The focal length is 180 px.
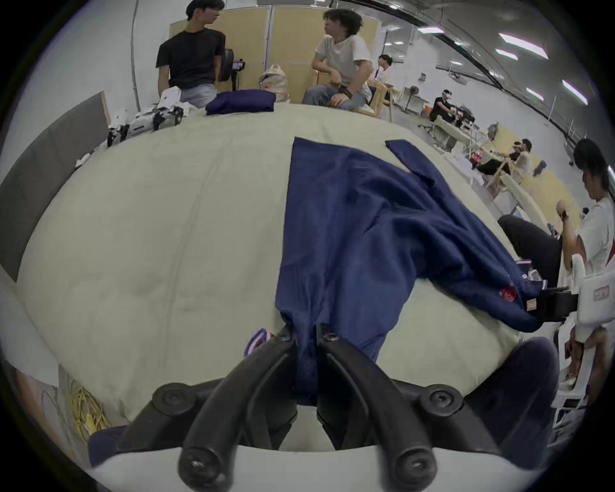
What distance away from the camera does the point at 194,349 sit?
0.146 m

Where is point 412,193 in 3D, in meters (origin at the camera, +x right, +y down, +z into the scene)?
(0.201, -0.100, 0.303)

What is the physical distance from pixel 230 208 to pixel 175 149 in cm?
36.0

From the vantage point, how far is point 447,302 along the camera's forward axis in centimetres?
20.7

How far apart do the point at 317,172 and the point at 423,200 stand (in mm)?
212

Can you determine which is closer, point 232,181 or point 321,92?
point 232,181

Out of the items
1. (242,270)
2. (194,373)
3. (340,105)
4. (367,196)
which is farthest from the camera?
(340,105)

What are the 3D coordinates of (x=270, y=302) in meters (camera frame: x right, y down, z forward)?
(-0.040, 0.062, 0.190)

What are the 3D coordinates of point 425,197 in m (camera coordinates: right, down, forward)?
(0.235, -0.097, 0.308)

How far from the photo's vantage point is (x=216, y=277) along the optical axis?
19.8 centimetres

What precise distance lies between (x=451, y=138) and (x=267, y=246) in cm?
437.9

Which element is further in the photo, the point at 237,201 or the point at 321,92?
the point at 321,92

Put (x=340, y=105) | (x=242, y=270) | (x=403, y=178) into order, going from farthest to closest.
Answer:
(x=340, y=105), (x=403, y=178), (x=242, y=270)

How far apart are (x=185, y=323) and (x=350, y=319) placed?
175 millimetres

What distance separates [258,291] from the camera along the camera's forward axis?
0.195 metres

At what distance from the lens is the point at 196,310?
0.560 ft

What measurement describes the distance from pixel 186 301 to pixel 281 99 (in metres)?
1.842

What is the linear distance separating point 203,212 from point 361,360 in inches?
11.08

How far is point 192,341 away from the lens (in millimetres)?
151

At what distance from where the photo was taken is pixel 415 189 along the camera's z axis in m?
0.311

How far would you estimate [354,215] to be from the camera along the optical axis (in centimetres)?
25.0

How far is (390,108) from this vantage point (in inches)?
91.45

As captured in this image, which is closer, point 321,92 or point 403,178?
point 403,178
